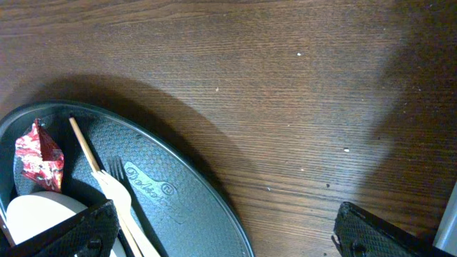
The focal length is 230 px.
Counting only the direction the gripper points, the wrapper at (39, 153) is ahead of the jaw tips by 145 mm.
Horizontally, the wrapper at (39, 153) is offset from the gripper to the left.
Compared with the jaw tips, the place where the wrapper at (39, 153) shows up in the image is higher.
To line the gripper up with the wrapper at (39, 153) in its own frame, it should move 207 mm left and 60 mm down.
